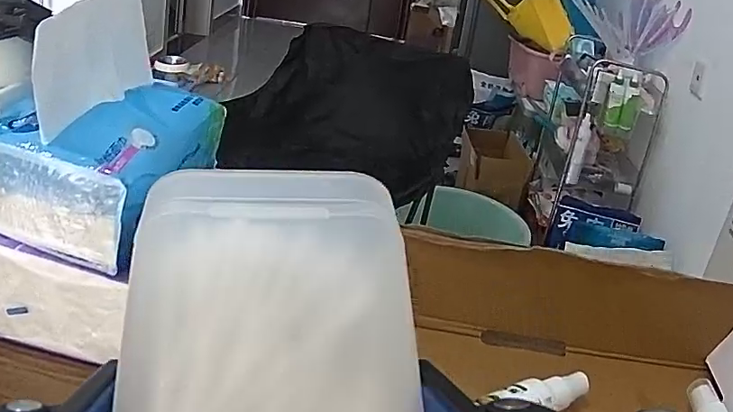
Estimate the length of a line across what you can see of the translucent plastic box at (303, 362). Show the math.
Actual size ≈ 5.6 cm
Edge pixels: (120, 359), (417, 364)
Size in the image = √((417 - 120)² + (364 - 359)²) = 297 px
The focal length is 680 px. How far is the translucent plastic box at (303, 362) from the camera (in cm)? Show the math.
Distance = focal length · actual size / size in the image = 680 · 5.6 / 297 = 12.8 cm
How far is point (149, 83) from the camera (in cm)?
40.5
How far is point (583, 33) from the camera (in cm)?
218.9
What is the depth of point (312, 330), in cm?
12.6
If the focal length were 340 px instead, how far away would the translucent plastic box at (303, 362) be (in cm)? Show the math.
Distance = focal length · actual size / size in the image = 340 · 5.6 / 297 = 6.4 cm
